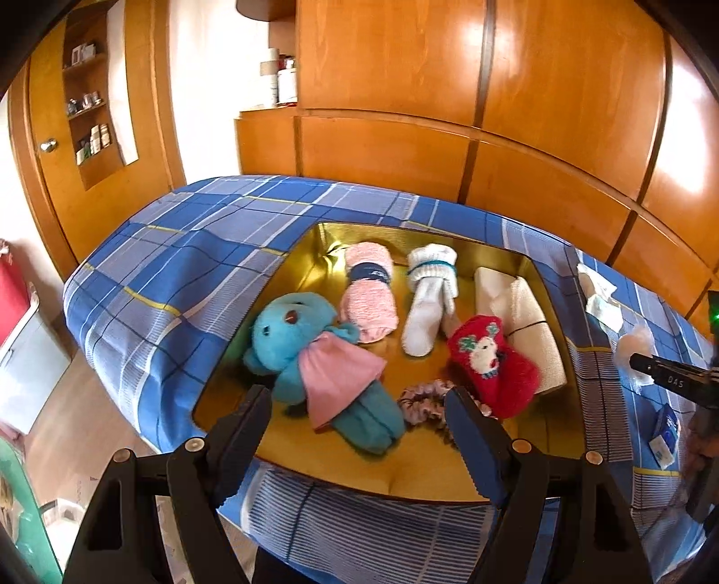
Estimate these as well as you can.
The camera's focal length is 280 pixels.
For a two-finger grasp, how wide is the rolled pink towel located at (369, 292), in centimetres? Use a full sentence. The rolled pink towel located at (369, 292) measures 4.4 centimetres across.
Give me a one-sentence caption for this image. A gold tray of soft items, including a plush toy and rolled fabrics, sits on a plaid-covered surface.
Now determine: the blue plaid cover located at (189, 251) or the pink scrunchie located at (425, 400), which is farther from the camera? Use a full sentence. Between the blue plaid cover located at (189, 251) and the pink scrunchie located at (425, 400), the greater distance from the camera belongs to the blue plaid cover.
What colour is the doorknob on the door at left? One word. Silver
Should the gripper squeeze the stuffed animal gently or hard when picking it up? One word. Gently
